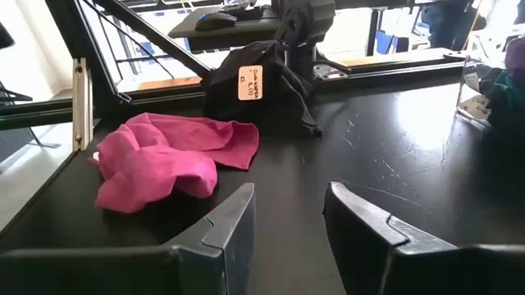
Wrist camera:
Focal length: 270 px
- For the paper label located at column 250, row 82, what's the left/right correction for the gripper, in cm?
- Left 3.5 centimeters.
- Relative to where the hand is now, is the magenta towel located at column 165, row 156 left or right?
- Left.
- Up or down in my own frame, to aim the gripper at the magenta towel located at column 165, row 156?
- Down.
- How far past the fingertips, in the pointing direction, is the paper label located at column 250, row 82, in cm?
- 29.4 centimeters.
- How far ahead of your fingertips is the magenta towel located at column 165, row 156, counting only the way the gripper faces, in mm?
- 151 millimeters.
